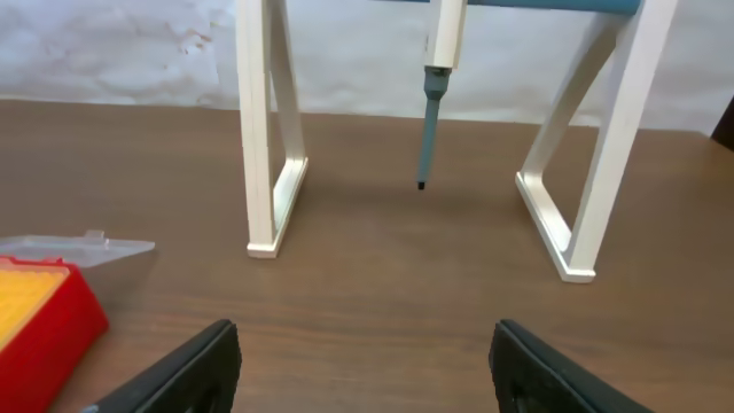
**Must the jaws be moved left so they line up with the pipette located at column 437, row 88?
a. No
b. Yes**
a

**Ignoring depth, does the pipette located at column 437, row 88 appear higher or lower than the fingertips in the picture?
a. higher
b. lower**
a

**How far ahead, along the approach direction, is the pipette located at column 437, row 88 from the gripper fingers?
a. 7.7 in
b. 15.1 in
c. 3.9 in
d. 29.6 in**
a

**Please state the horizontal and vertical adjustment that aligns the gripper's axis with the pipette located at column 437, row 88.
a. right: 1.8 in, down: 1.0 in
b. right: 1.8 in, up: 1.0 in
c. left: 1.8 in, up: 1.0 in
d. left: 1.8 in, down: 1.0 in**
b

